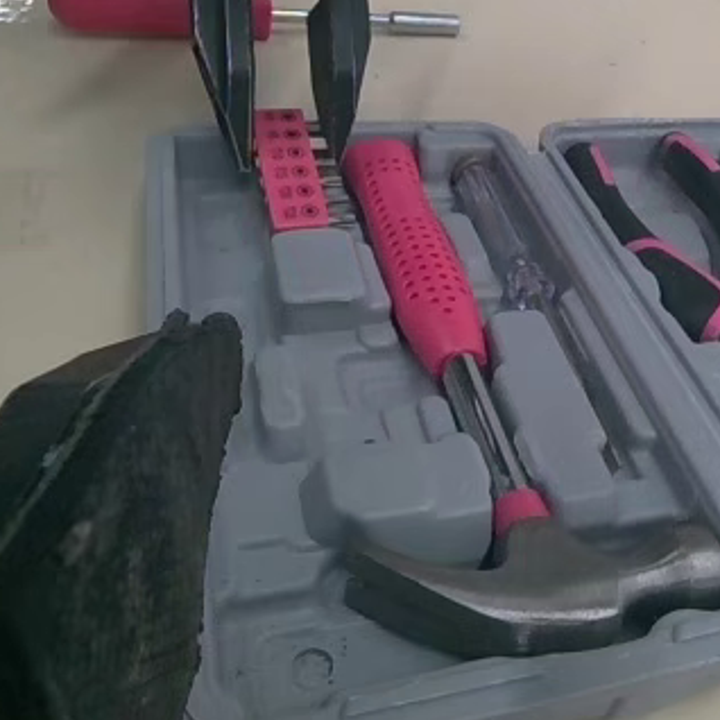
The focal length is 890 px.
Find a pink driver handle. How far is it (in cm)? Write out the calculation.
Location: (424, 272)
Opposite edges: (382, 269), (452, 243)
Size in the image = sqrt((452 - 382)^2 + (269 - 243)^2) = 75 px
Real size ≈ 2.1 cm
Distance from the camera = focal length * real size / size in the image = 890 * 2.1 / 75 = 24.9 cm
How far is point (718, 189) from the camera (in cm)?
29.3
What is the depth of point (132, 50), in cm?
35.7
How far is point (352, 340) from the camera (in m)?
0.226
